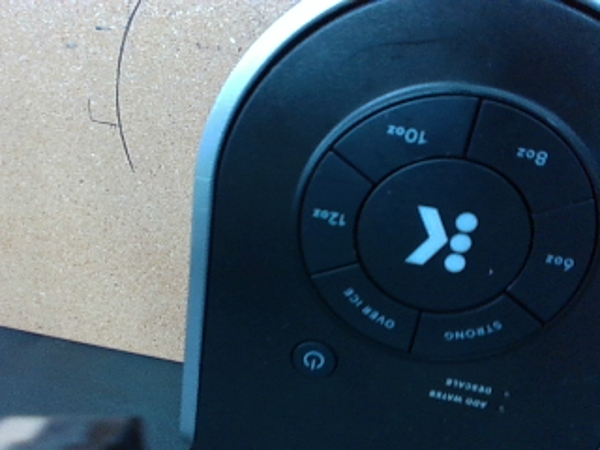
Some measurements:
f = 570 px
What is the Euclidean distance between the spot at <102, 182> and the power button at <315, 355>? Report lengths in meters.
Roughly 0.395 m.
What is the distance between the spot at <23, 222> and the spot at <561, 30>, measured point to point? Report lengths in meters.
Roughly 0.520 m.
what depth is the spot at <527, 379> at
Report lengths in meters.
Roughly 0.145 m.
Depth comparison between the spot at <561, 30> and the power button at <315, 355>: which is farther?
The power button at <315, 355>.
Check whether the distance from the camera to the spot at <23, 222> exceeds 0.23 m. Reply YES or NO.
YES.
